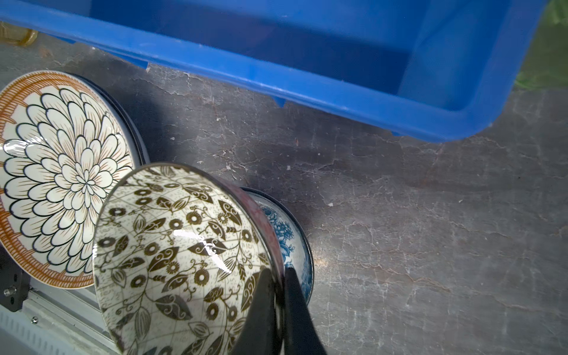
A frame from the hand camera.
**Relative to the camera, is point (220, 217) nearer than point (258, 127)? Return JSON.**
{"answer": true}

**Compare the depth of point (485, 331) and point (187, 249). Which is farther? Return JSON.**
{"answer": "point (485, 331)"}

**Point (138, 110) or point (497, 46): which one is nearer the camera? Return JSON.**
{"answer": "point (497, 46)"}

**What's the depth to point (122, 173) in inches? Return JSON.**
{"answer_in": 8.6}

